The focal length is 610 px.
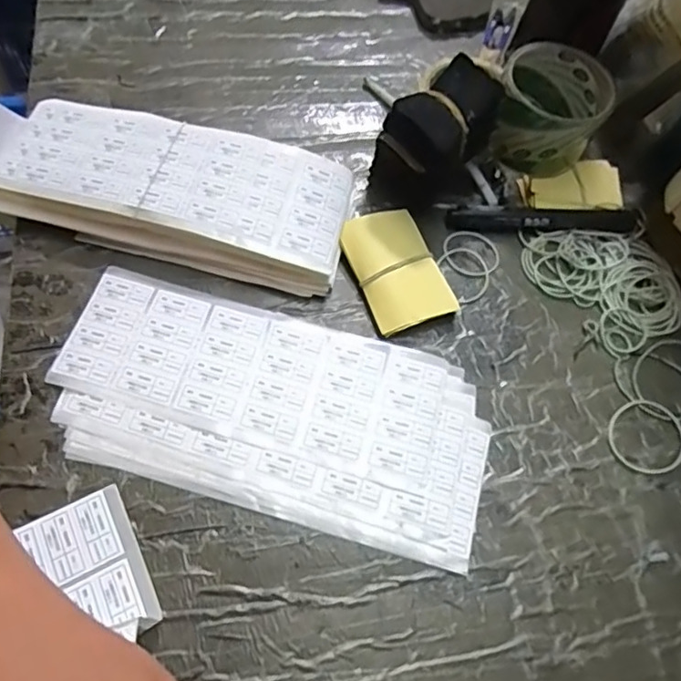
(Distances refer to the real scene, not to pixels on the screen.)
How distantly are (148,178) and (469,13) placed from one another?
35.7cm

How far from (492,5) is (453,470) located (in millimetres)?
456

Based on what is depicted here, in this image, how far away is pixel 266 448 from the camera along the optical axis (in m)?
0.391

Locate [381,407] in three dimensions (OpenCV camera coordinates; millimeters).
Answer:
(26, 43, 409)

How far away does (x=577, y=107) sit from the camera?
49.2 centimetres

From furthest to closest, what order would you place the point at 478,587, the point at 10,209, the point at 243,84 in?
the point at 243,84 > the point at 10,209 > the point at 478,587

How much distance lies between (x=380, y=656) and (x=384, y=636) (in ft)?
0.033

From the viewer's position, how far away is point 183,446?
15.14 inches

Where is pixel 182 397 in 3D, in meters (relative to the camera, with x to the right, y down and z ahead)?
(-0.104, 0.037, 0.395)

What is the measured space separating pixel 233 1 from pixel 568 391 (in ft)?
1.526

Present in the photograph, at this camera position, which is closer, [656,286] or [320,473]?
[320,473]

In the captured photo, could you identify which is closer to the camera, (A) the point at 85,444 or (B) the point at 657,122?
(A) the point at 85,444

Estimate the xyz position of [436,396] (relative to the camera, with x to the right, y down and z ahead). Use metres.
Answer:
(0.064, 0.036, 0.418)

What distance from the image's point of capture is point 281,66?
53.4 cm

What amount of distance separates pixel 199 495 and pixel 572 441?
24.6 cm

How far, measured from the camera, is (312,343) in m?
0.425

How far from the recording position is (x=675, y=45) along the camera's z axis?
0.450 metres

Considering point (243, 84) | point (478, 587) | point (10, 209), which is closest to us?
point (478, 587)

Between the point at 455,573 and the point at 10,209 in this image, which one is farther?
the point at 10,209

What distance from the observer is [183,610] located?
351 mm

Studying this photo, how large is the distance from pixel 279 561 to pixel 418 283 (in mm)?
207

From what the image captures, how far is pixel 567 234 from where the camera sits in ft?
1.573

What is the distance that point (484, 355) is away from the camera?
1.438 ft
